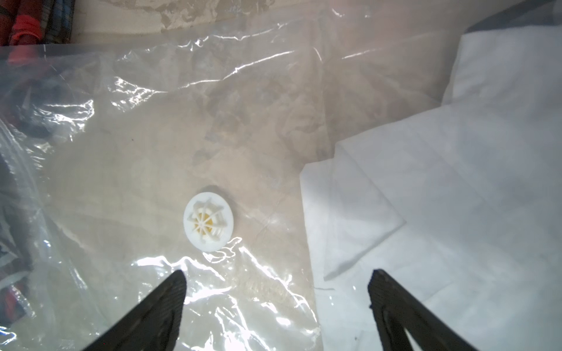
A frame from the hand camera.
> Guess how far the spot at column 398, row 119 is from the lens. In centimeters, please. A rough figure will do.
Along the camera's viewing axis, the spot at column 398, row 119 is 17 cm out.
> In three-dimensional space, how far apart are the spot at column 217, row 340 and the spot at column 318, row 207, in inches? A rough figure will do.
Straight-line distance, the spot at column 217, row 340 to the spot at column 318, row 207: 6 in.
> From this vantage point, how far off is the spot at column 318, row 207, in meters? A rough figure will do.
Measured from the camera, the spot at column 318, row 207 is 0.17 m away.
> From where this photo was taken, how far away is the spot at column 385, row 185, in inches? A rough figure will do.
The spot at column 385, row 185 has a depth from the camera of 6 in.
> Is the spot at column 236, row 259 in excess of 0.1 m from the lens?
yes
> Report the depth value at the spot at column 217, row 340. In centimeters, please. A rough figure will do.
The distance between the lens and the spot at column 217, row 340 is 20 cm.
